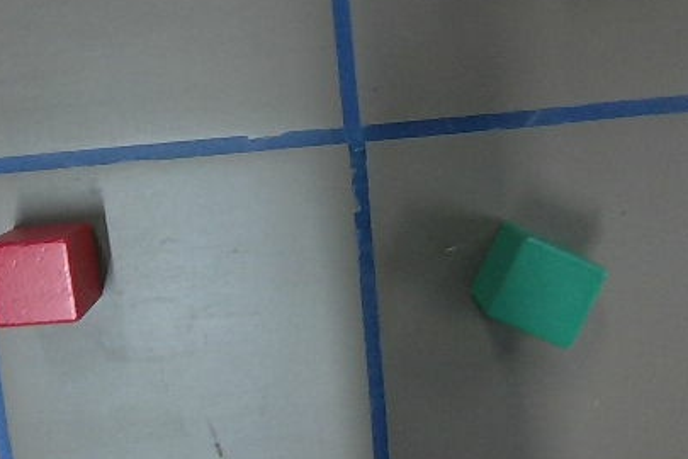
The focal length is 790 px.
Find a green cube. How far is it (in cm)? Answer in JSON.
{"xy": [530, 286], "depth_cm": 43.0}
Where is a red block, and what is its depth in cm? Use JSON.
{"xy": [45, 277], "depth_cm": 43.5}
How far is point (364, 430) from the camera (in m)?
0.49
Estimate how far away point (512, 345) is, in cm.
48.1
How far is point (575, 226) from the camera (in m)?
0.47
